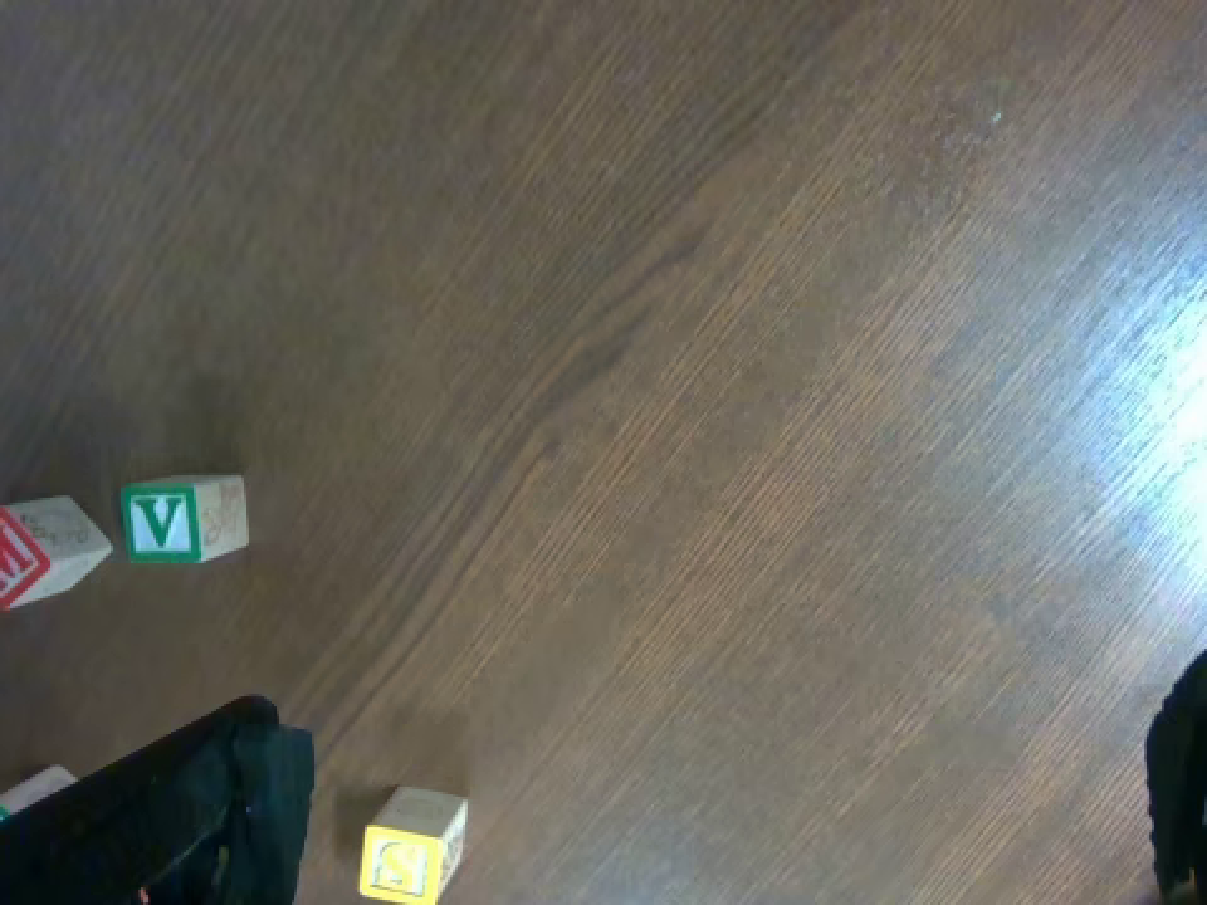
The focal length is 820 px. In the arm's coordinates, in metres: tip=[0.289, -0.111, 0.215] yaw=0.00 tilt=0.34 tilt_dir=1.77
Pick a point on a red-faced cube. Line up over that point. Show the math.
Red-faced cube: pixel (36, 544)
Going straight down, the gripper lands at: (729, 485)
Gap right in the picture ≈ -0.266 m
Gap up in the picture ≈ -0.024 m
Picture right, in the arm's axes = (cos(yaw), sin(yaw)) = (cos(0.00), sin(0.00)) = (1.000, 0.000)
Picture up, in the arm's axes = (-sin(yaw), cos(yaw)) = (0.000, 1.000)
Move = gap right × picture right + gap up × picture up = -0.266 × (1.000, 0.000) + (-0.024) × (0.000, 1.000) = (-0.266, -0.024) m
Target = tip + move = (0.289, -0.111) + (-0.266, -0.024) = (0.023, -0.135) m
Length of the move = √((-0.266)² + (-0.024)²) = 0.267 m
Already lined up (within 0.02 m)? 0.267 ≥ 0.02, so no
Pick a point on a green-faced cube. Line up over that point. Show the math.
Green-faced cube: pixel (182, 511)
Going straight down, the gripper lands at: (729, 485)
Gap right in the picture ≈ -0.205 m
Gap up in the picture ≈ -0.010 m
Picture right, in the arm's axes = (cos(yaw), sin(yaw)) = (cos(0.00), sin(0.00)) = (1.000, 0.000)
Picture up, in the arm's axes = (-sin(yaw), cos(yaw)) = (0.000, 1.000)
Move = gap right × picture right + gap up × picture up = -0.205 × (1.000, 0.000) + (-0.010) × (0.000, 1.000) = (-0.205, -0.010) m
Target = tip + move = (0.289, -0.111) + (-0.205, -0.010) = (0.084, -0.121) m
Length of the move = √((-0.205)² + (-0.010)²) = 0.205 m
Already lined up (within 0.02 m)? 0.205 ≥ 0.02, so no
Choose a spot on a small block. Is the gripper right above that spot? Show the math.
Small block: pixel (418, 828)
Going straight down, the gripper lands at: (729, 485)
Gap right in the picture ≈ -0.119 m
Gap up in the picture ≈ -0.134 m
Picture right, in the arm's axes = (cos(yaw), sin(yaw)) = (cos(0.00), sin(0.00)) = (1.000, 0.000)
Picture up, in the arm's axes = (-sin(yaw), cos(yaw)) = (0.000, 1.000)
Move = gap right × picture right + gap up × picture up = -0.119 × (1.000, 0.000) + (-0.134) × (0.000, 1.000) = (-0.119, -0.134) m
Target = tip + move = (0.289, -0.111) + (-0.119, -0.134) = (0.170, -0.245) m
Length of the move = √((-0.119)² + (-0.134)²) = 0.179 m
Lined up (within 0.02 m)? 0.179 ≥ 0.02, so no
